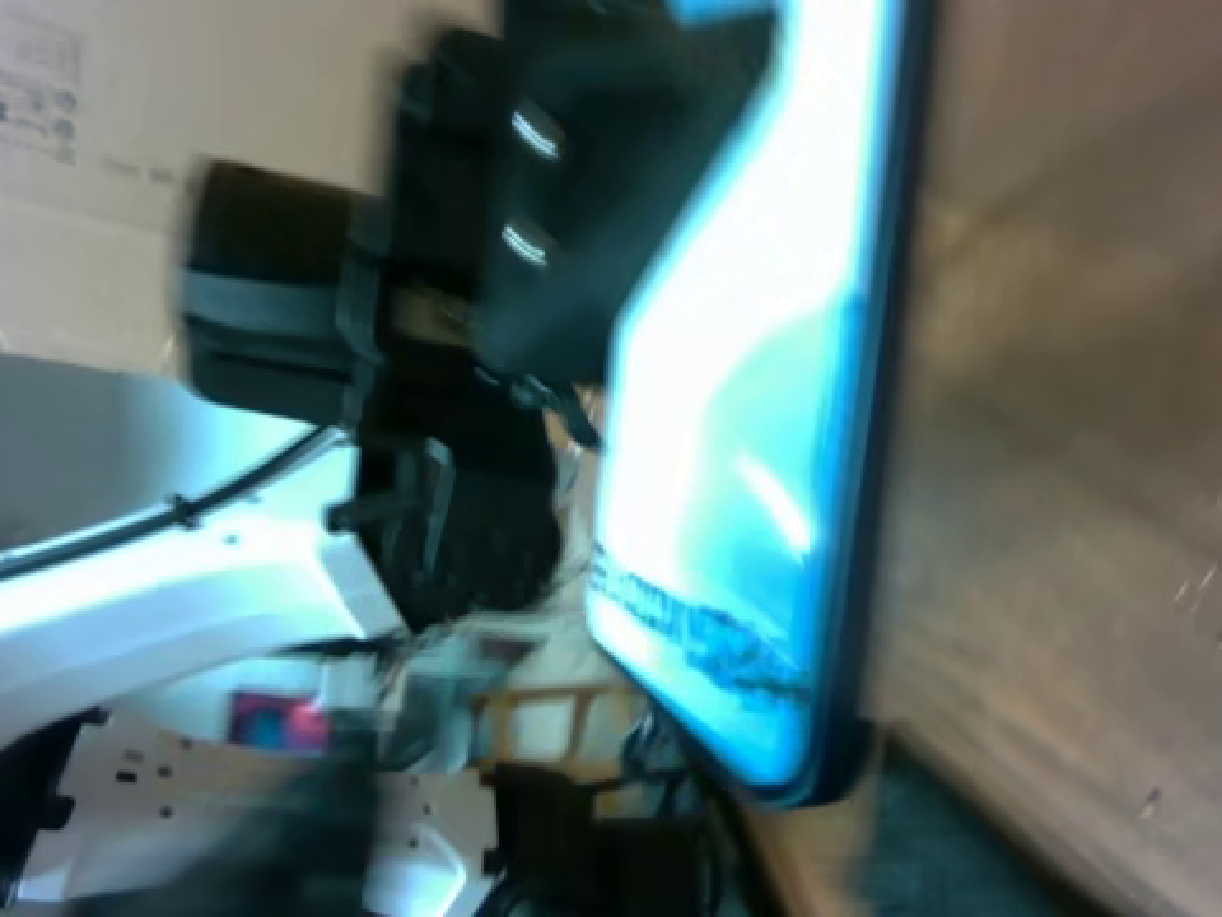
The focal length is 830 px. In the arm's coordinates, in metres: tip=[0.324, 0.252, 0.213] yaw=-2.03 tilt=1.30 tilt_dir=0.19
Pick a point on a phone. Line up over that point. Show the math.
Phone: at (757, 332)
Where the gripper would land: (714, 761)
Gap right in the picture ≈ 0.022 m
Gap up in the picture ≈ 0.046 m
Picture right, in the arm's axes = (cos(yaw), sin(yaw)) = (cos(-2.03), sin(-2.03)) = (-0.443, -0.896)
Picture up, in the arm's axes = (-sin(yaw), cos(yaw)) = (0.896, -0.443)
Move = gap right × picture right + gap up × picture up = 0.022 × (-0.443, -0.896) + 0.046 × (0.896, -0.443) = (0.031, -0.040) m
New position = tip + move = (0.324, 0.252) + (0.031, -0.040) = (0.355, 0.212) m
Length of the move = √(0.031² + (-0.040)²) = 0.051 m
Already lined up (within 0.02 m)? 0.051 ≥ 0.02, so no
